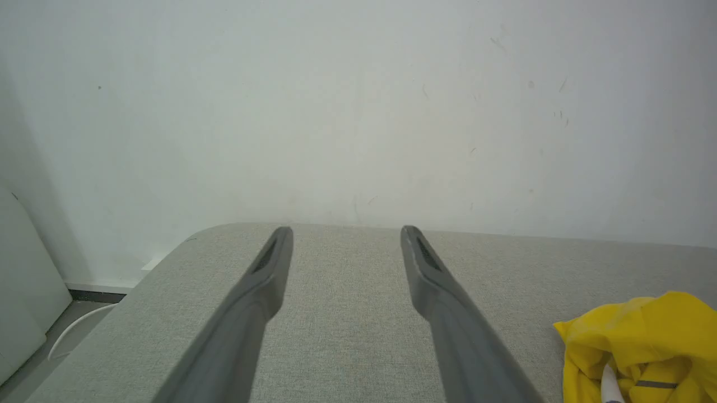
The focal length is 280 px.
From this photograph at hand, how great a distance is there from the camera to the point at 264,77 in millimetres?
519

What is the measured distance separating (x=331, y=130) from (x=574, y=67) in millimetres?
475

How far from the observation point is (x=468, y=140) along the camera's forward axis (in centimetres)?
56.0

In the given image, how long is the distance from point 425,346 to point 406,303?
5.4 cm

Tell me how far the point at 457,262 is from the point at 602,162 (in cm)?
46.6

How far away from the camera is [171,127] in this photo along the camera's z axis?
0.56 meters

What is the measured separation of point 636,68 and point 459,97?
0.34m

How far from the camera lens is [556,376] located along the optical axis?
225mm

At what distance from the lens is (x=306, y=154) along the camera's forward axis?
58.4 cm

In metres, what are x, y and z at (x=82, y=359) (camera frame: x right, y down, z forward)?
(-0.259, 0.156, 0.246)

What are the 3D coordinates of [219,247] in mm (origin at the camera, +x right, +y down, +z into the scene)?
(-207, 79, 418)

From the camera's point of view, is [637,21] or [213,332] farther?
[637,21]

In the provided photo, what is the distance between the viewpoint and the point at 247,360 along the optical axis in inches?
2.46

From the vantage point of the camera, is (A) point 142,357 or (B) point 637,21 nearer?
(A) point 142,357

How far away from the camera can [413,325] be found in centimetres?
27.3

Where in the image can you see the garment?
(644, 341)

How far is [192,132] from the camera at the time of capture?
0.57 meters

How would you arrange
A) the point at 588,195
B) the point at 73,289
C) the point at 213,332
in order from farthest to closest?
the point at 73,289
the point at 588,195
the point at 213,332
